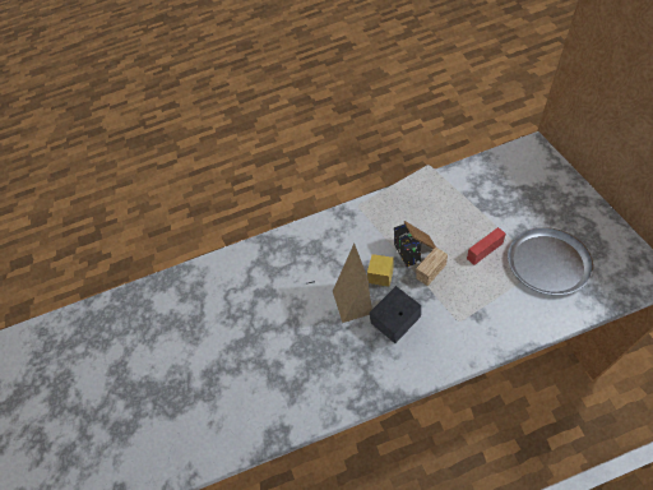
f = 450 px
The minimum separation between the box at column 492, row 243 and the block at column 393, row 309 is 0.193 m.
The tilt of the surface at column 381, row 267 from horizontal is 1 degree.
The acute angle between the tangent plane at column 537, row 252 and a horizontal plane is 0 degrees.
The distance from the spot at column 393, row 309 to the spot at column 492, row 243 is 0.303 m.
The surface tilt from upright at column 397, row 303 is 90 degrees.
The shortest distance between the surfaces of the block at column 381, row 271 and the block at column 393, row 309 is 0.034 m.
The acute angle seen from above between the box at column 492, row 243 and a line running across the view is 35 degrees.
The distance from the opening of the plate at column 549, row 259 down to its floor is 0.015 m.
